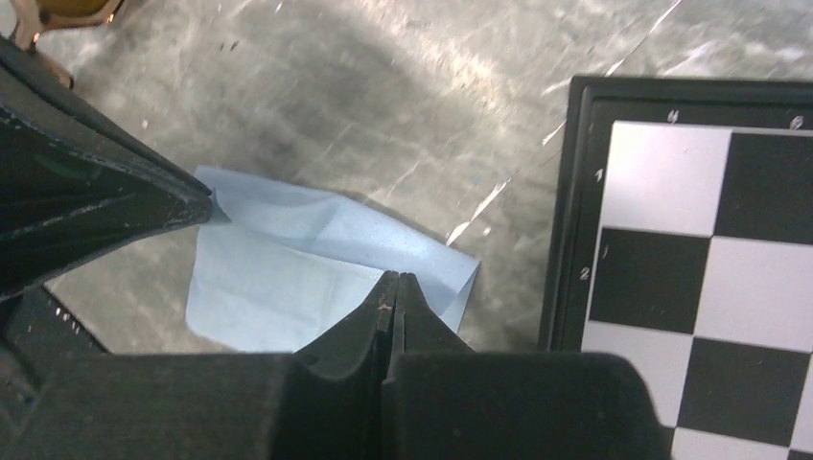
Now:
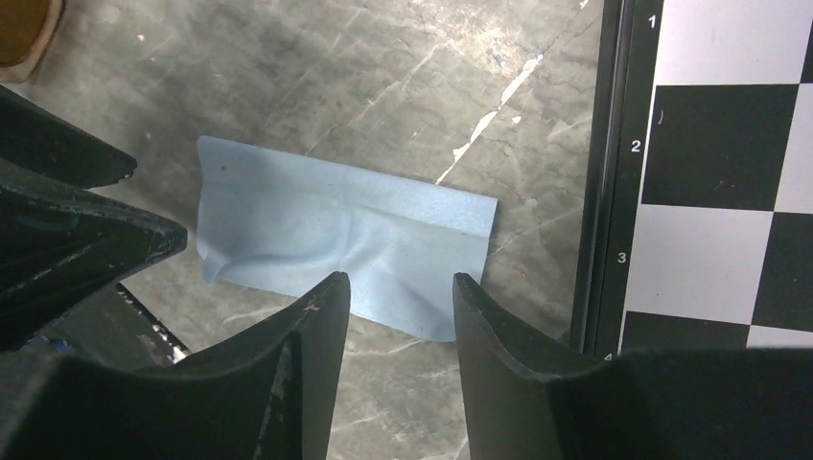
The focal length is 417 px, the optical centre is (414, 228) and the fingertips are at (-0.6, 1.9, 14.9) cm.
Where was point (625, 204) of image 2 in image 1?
[574, 319]
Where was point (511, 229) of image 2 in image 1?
[479, 323]
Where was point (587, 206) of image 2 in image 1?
[544, 311]
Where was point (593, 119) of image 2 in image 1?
[552, 237]
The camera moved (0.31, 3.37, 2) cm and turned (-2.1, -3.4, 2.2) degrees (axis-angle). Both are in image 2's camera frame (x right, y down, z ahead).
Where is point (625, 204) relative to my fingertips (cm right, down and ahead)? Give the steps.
In image 1: (574, 319)
Lens distortion: small
With the camera's turn undone = (574, 319) rotated by (2.1, 3.4, -2.2) degrees = (605, 298)
Shift in y = 298 − 204 = 94 px
Pixels from centre = 298 − 228 = 70 px
Depth = (focal length × move down − pixels from centre × move ahead) / shift = (417 × 3.37 − 70 × 2) / 94 = (1405.29 − 140) / 94 = 1265.29 / 94 = 13.5 cm
Right of the camera = (x − centre x) × depth / focal length = (625 − 414) × 13.5 / 417 = 6.8 cm
Down from the camera = (y − centre y) × depth / focal length = (204 − 228) × 13.5 / 417 = -0.8 cm
From the fingertips = (right, down, depth) − fingertips = (6.8, -0.8, 13.5) − (-0.6, 1.9, 14.9) = (7.4, -2.7, -1.4) cm
Between the fingers? no
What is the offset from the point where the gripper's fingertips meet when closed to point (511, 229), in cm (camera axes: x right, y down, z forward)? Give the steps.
In image 1: (479, 323)
Lens distortion: small
With the camera's turn undone = (479, 323) rotated by (2.1, 3.4, -2.2) degrees = (507, 305)
Shift in y = 305 − 229 = 76 px
Pixels from centre = 305 − 228 = 77 px
Depth = (focal length × move down − pixels from centre × move ahead) / shift = (417 × 3.37 − 77 × 2) / 76 = (1405.29 − 154) / 76 = 1251.29 / 76 = 16.5 cm
Right of the camera = (x − centre x) × depth / focal length = (511 − 414) × 16.5 / 417 = 3.8 cm
Down from the camera = (y − centre y) × depth / focal length = (229 − 228) × 16.5 / 417 = 0.0 cm
From the fingertips = (right, down, depth) − fingertips = (3.8, 0.0, 16.5) − (-0.6, 1.9, 14.9) = (4.4, -1.9, 1.6) cm
Between the fingers? no
